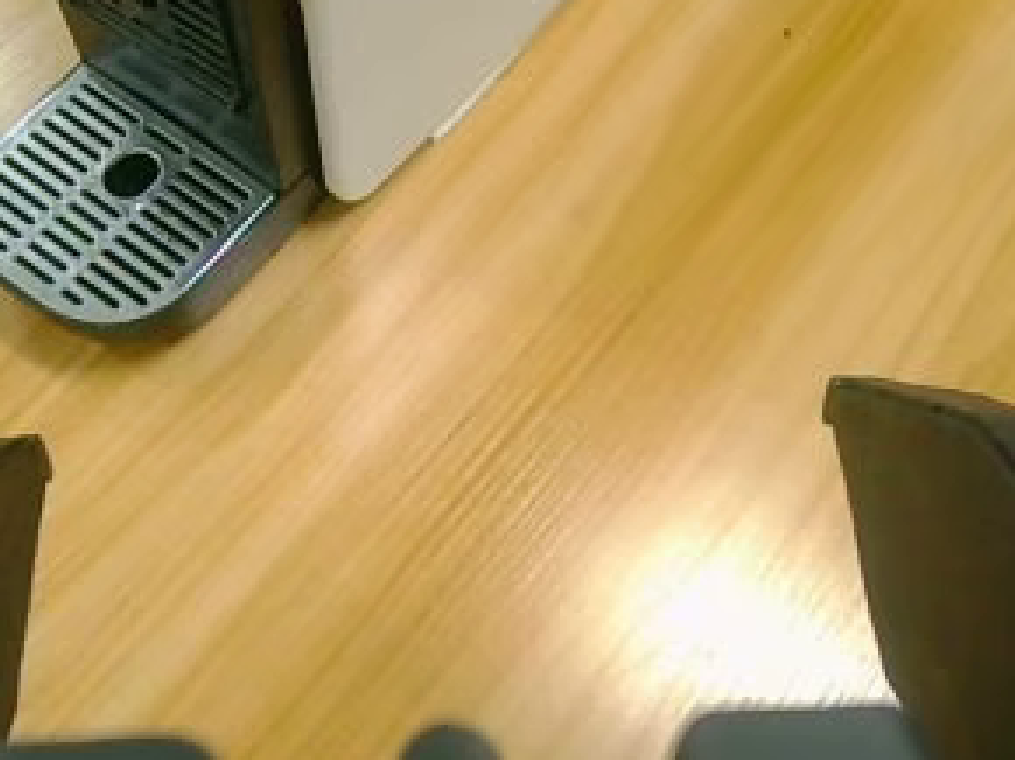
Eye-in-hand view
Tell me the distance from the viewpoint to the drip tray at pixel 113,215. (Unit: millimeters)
325 millimeters
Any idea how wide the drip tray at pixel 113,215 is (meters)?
0.086 meters
